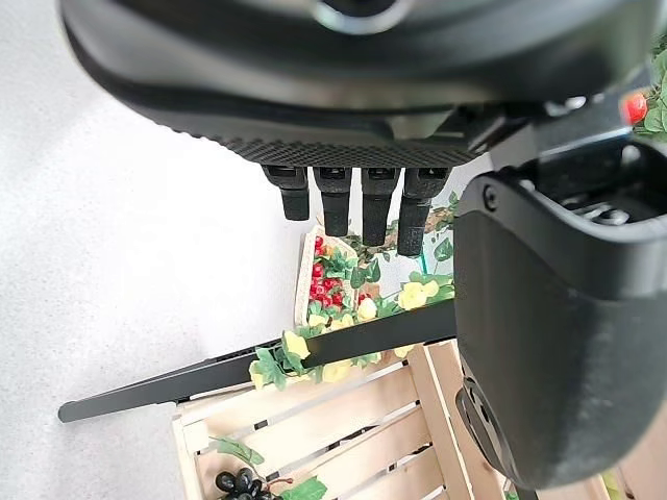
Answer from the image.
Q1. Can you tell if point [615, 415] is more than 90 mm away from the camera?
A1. Nope.

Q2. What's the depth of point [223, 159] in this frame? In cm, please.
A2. 111.7 cm.

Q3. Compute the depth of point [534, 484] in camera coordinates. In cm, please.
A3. 7.7 cm.

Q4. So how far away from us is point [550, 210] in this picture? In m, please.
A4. 0.054 m.

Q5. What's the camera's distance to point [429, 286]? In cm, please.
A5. 27.9 cm.

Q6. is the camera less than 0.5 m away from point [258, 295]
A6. Nope.

